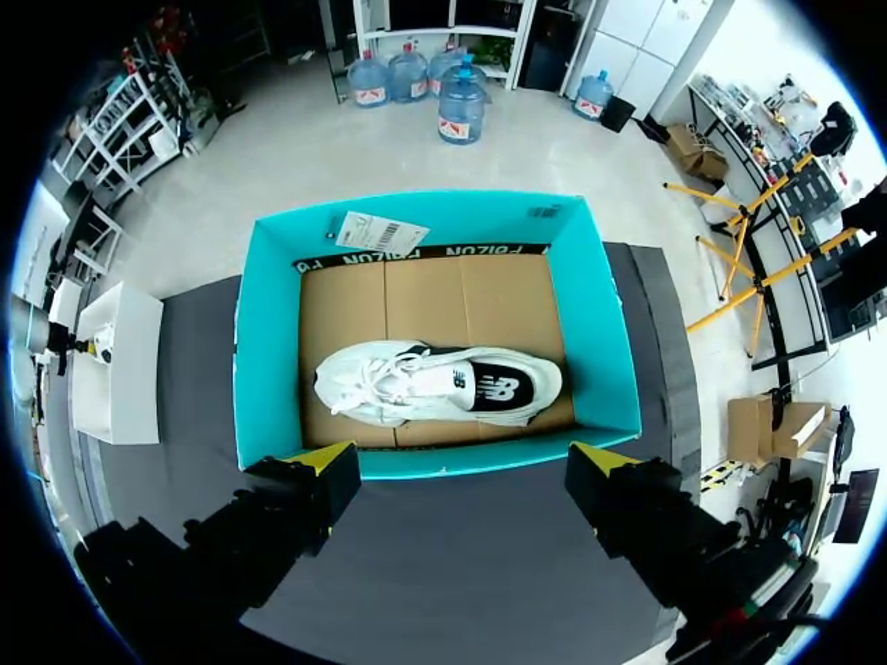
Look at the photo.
Length of the straight line joining the shoebox near (496, 269) and the teal box near (291, 238)? Tell me briefly. The shoebox near (496, 269) and the teal box near (291, 238) are 0.299 m apart.
Tell me if the white shoe near (385, 384) is wider than 0.05 m. Return a boolean. True
